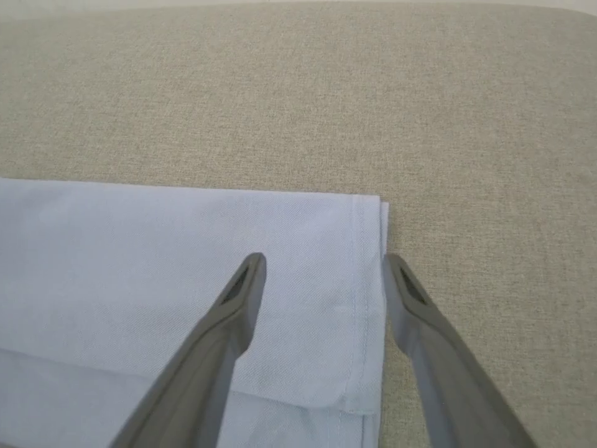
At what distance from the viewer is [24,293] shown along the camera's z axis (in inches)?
8.22

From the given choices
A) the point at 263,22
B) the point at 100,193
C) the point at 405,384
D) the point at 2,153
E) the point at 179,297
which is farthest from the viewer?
the point at 263,22

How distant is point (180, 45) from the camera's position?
12.57 inches

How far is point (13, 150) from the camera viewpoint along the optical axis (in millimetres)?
272

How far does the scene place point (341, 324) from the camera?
171 mm

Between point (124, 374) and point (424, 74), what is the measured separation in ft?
1.008

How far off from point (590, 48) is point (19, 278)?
506 millimetres

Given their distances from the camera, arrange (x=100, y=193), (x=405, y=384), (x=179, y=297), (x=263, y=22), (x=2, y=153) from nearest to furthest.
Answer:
1. (x=405, y=384)
2. (x=179, y=297)
3. (x=100, y=193)
4. (x=2, y=153)
5. (x=263, y=22)

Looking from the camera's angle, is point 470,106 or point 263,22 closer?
point 470,106

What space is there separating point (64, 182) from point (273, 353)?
0.667 ft

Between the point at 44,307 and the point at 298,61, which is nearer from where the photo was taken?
the point at 44,307

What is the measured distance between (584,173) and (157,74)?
357 mm

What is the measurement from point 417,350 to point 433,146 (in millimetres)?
185

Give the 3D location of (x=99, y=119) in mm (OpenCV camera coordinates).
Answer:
(-164, -86, 273)

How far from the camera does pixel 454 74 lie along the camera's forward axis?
0.255 metres

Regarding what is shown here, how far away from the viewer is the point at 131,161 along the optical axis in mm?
242

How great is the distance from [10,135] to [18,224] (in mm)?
102

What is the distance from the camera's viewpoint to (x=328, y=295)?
0.177 meters

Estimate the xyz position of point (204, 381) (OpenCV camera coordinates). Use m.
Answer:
(-0.020, 0.034, 0.065)

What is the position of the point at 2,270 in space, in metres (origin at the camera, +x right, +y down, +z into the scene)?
(-0.202, 0.032, 0.219)

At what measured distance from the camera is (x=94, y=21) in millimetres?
378

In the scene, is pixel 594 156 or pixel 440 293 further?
pixel 594 156

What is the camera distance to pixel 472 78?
0.827 ft
